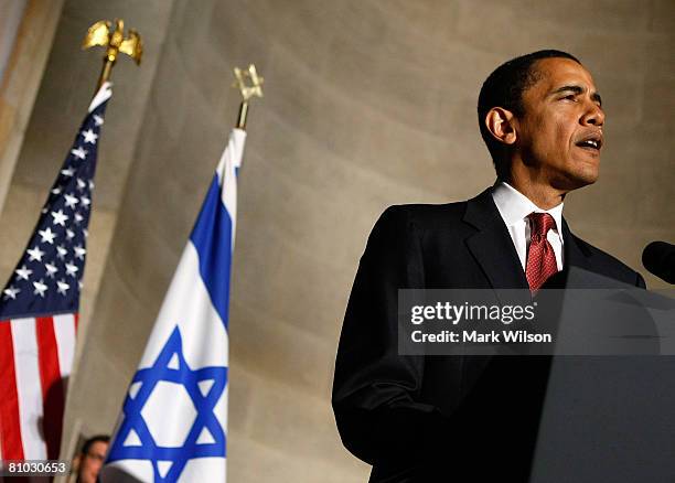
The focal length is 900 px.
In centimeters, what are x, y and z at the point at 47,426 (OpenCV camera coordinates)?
(-125, 80, 389)

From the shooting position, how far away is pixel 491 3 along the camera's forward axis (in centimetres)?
736

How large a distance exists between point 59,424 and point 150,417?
0.41 m

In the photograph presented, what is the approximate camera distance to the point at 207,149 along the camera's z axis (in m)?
6.08

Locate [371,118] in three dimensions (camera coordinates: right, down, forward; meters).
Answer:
(0.26, -0.93, 6.81)

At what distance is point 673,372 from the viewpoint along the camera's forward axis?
94cm

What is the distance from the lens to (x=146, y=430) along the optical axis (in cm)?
383

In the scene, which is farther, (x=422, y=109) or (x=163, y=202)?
(x=422, y=109)

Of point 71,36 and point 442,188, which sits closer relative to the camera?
point 71,36

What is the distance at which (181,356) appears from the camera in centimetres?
408

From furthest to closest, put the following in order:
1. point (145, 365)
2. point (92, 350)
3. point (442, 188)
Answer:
point (442, 188) > point (92, 350) > point (145, 365)

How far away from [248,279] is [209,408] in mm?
2324

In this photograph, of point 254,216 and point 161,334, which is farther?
point 254,216

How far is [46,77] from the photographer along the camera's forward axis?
220 inches

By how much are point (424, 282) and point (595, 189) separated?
595cm

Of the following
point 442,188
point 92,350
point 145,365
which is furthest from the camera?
point 442,188

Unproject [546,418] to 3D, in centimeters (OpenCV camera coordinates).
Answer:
(22, 18, 93)

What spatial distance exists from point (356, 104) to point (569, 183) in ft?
17.3

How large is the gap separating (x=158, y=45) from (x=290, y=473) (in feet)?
9.74

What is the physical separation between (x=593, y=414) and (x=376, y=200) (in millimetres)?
5829

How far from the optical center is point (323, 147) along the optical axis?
6625mm

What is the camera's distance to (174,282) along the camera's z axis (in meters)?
4.33

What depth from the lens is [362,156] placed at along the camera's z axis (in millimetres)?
6766
